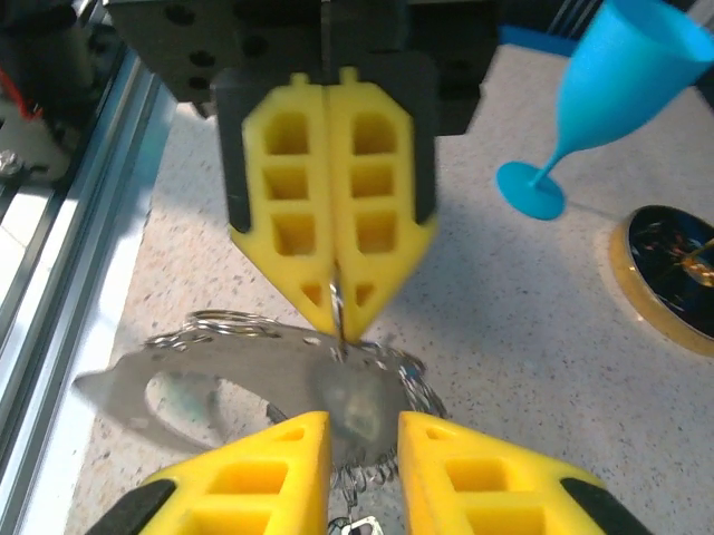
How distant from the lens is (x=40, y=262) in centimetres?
27.5

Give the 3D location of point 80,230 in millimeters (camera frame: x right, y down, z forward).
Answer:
(-191, -29, 298)

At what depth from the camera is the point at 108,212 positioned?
1.038 feet

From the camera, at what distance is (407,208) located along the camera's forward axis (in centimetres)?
10.5

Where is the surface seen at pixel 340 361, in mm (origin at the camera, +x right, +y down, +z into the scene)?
(-5, 25, 121)

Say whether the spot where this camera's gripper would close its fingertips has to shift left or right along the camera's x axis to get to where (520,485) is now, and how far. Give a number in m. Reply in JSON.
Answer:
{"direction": "right", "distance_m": 0.023}

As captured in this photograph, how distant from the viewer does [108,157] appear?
0.344 metres

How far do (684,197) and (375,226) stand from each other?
21.03 inches

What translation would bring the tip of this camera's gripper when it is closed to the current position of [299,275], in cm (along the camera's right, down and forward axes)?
(-1.6, -3.4, 1.3)

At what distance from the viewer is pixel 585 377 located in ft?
1.070

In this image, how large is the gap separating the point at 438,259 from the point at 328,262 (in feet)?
0.848

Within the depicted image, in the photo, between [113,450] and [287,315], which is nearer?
[113,450]

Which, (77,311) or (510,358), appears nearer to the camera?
(77,311)

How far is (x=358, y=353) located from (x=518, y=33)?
2.187 feet

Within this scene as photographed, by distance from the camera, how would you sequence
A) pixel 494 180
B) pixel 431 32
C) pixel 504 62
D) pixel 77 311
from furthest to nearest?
pixel 504 62, pixel 494 180, pixel 77 311, pixel 431 32

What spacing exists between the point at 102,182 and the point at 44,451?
0.636ft

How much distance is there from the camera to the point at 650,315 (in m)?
0.367

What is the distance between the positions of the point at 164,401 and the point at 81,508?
2.38 inches

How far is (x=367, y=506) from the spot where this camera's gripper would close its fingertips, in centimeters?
18.0

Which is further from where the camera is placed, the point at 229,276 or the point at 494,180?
the point at 494,180

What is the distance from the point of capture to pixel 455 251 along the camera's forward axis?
1.189 feet

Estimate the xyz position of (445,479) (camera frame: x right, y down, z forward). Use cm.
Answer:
(1.3, 3.1, 6.4)

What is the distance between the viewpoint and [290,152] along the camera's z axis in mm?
109

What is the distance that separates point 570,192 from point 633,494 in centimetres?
28.1

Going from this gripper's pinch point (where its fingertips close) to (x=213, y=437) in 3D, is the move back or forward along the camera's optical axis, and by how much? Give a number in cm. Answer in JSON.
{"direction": "forward", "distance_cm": 15.1}

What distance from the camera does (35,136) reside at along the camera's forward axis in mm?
318

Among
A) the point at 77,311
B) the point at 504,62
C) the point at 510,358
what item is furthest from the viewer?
the point at 504,62
